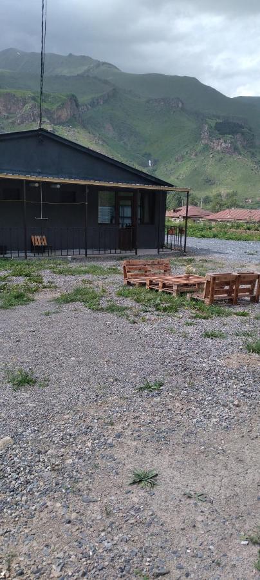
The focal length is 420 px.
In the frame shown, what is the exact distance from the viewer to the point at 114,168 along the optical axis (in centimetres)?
1848

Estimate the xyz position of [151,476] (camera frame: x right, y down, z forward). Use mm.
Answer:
(161, 1395, 3150)

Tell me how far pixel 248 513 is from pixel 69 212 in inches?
611

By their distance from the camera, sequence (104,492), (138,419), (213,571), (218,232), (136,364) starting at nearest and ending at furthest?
(213,571) < (104,492) < (138,419) < (136,364) < (218,232)

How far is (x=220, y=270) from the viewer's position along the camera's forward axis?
45.0 feet

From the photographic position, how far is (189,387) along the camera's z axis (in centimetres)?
472

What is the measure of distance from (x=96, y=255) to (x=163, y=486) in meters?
14.1

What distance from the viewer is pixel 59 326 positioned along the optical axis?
704cm

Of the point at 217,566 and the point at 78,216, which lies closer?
the point at 217,566

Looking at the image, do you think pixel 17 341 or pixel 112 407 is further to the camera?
pixel 17 341

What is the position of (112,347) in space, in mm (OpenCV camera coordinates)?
(-245, 817, 6031)

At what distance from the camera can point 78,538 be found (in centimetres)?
258

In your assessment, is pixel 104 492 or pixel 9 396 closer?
pixel 104 492

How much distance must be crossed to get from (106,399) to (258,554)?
2202 millimetres

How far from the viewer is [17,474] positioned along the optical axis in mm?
3154

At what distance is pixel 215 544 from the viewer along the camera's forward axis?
100 inches

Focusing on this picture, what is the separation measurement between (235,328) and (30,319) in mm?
3550

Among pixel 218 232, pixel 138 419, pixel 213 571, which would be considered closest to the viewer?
pixel 213 571

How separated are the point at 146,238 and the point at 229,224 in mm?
28471

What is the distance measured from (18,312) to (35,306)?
591 mm

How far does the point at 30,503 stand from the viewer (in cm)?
287

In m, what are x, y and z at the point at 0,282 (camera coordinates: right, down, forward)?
(-3.34, -0.19, 10.88)

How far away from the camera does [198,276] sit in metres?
10.7
